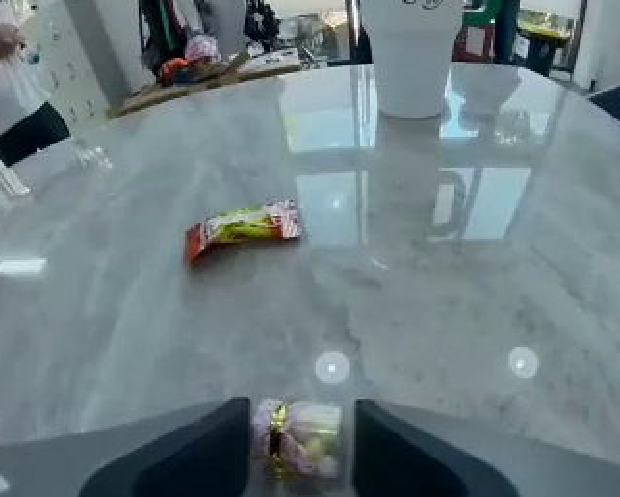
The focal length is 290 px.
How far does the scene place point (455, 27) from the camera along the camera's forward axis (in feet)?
0.70

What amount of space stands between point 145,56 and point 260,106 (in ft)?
8.84

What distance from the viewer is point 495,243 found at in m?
0.16

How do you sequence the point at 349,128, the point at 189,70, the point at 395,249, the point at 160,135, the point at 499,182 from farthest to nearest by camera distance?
the point at 189,70 > the point at 160,135 > the point at 349,128 > the point at 499,182 > the point at 395,249

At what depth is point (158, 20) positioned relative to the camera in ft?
6.04

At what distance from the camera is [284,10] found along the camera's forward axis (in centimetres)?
237.5

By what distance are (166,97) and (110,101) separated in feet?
4.81

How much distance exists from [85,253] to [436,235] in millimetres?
264

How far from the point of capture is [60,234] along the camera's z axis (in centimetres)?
23.4

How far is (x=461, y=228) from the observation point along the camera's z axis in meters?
0.17

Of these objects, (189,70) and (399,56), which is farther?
(189,70)

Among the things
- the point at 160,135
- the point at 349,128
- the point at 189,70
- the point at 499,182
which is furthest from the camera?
the point at 189,70

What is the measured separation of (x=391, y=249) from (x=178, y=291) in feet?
0.42

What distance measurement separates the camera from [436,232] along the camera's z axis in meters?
0.17

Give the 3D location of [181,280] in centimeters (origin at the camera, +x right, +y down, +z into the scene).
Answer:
(-7.9, 1.9, 17.1)

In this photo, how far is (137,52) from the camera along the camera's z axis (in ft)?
7.86

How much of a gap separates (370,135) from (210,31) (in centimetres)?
274.0

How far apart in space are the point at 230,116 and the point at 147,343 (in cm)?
30.3

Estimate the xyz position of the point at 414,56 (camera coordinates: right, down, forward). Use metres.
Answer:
(0.094, -0.173, 0.229)

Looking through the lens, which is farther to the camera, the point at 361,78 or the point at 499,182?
the point at 361,78

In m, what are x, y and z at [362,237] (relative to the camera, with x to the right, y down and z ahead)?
(0.032, -0.007, 0.175)

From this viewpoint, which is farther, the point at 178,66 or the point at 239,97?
the point at 178,66

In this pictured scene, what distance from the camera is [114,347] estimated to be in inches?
5.60
